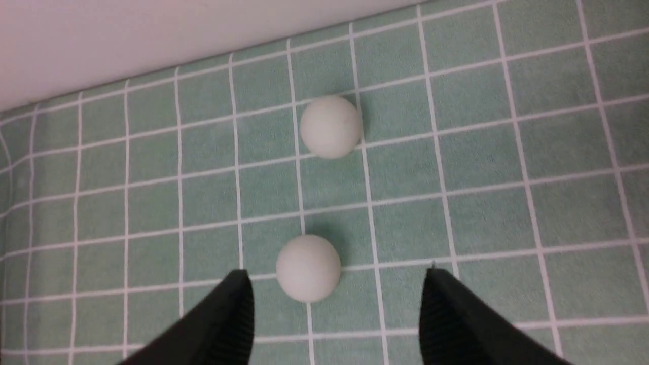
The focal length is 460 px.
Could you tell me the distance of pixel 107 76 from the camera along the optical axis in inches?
15.17

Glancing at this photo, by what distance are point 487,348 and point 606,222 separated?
0.229 m

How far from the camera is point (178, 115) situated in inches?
14.49

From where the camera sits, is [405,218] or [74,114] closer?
[405,218]

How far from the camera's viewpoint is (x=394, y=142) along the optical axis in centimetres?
31.2

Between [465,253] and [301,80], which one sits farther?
[301,80]

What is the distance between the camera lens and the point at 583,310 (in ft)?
0.845

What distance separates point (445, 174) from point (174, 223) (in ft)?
0.665

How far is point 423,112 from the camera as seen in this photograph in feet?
1.020

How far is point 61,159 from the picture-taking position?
1.290ft

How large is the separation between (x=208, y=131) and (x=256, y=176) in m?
0.057

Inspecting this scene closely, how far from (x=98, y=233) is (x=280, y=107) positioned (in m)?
0.178

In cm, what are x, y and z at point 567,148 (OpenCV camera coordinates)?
(14.6, -2.4, 27.9)

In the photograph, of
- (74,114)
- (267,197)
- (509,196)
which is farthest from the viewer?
(74,114)

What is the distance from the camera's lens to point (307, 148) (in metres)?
0.330

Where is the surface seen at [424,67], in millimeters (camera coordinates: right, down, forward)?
(67, -84, 317)

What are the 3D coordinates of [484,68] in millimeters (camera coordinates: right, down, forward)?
(104, -79, 304)

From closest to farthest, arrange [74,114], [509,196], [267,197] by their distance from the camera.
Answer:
1. [509,196]
2. [267,197]
3. [74,114]

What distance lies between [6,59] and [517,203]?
374mm

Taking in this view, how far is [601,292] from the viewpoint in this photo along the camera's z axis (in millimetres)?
257

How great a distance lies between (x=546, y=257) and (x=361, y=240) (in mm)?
111

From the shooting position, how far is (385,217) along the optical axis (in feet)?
0.994
